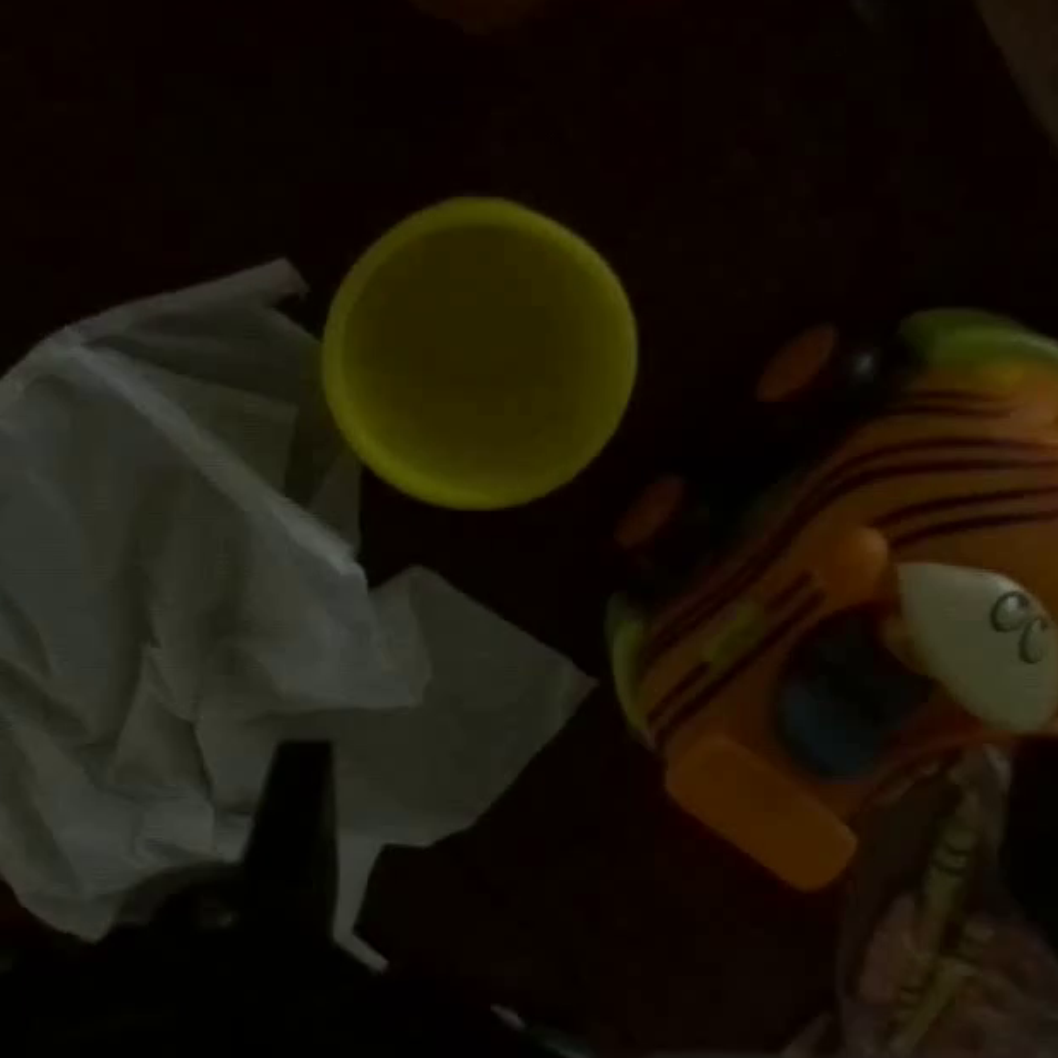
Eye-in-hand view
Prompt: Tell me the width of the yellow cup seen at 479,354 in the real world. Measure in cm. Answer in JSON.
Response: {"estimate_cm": 5.9}

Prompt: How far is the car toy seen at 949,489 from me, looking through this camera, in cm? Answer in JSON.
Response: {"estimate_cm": 23.2}

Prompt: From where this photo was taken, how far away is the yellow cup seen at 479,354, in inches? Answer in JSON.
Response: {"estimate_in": 10.2}

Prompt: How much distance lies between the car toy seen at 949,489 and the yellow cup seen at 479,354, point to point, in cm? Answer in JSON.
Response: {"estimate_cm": 9.6}

